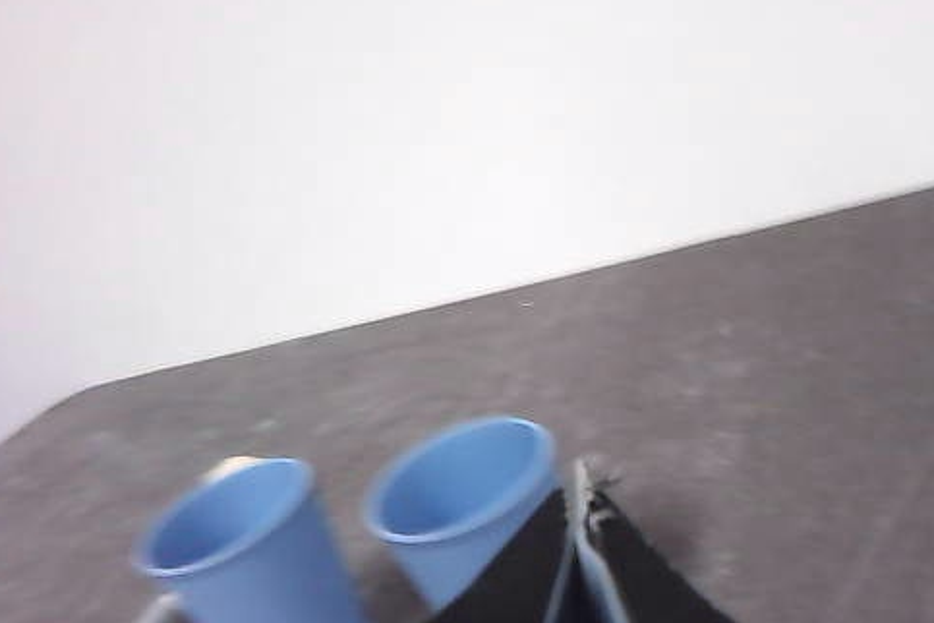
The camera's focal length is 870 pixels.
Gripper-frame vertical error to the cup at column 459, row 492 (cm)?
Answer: 14.3 centimetres down.
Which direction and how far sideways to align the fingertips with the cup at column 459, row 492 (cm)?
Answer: 5.6 centimetres to the left.
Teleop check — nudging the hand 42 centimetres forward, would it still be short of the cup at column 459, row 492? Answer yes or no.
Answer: No.
